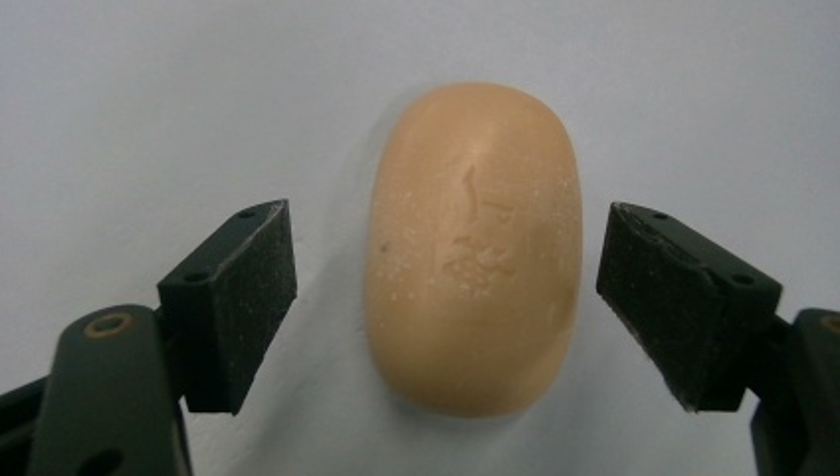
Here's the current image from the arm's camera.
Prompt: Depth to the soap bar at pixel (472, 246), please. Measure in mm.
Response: Its depth is about 105 millimeters.

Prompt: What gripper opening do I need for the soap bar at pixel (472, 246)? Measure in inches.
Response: 2.2 inches

